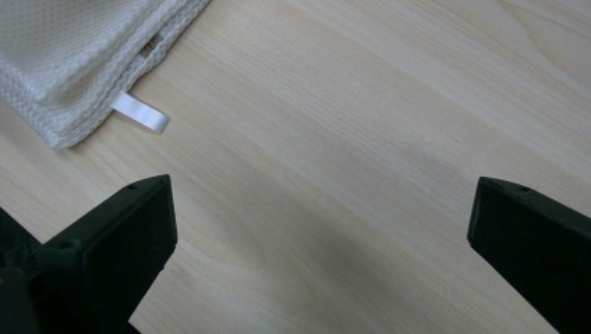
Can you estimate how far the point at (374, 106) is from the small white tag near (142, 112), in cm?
~12.8 centimetres
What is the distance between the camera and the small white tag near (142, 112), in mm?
~168 millimetres
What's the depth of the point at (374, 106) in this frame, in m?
~0.165 metres
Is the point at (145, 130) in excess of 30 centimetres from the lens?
nope
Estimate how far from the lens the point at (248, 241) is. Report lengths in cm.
~15.5 centimetres
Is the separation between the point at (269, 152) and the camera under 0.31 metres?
yep
